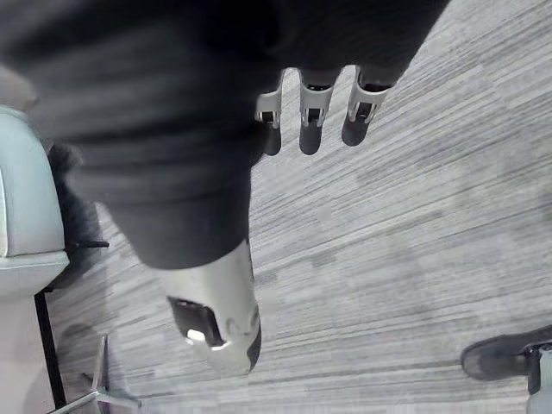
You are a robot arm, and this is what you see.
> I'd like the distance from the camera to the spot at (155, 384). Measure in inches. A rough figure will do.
37in
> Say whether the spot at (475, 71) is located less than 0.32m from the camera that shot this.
no
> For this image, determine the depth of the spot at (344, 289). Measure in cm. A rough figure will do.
59cm
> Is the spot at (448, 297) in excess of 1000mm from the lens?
no
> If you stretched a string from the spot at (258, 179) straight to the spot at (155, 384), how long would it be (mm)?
844mm
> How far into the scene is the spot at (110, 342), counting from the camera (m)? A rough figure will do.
1.10m
